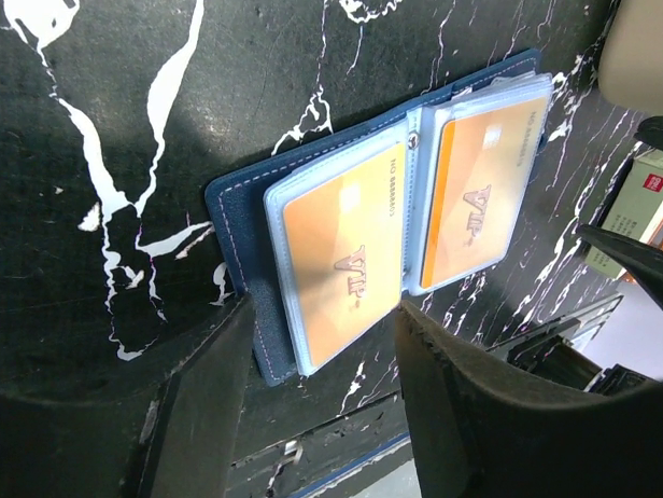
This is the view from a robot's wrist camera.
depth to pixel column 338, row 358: 9 in
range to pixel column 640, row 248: 7 in
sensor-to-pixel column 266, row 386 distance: 7 in
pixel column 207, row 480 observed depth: 4 in
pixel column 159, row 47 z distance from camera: 4 in
